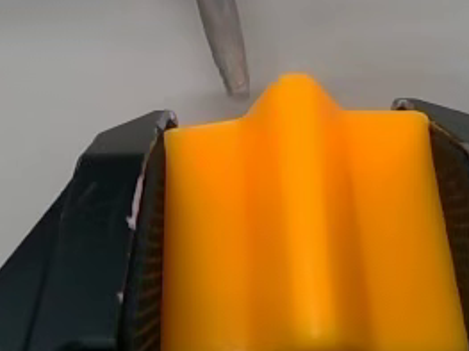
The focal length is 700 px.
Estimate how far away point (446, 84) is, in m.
0.108
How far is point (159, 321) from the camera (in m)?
0.075
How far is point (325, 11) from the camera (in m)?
0.118
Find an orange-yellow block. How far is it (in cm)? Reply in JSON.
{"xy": [311, 273], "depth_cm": 6.9}
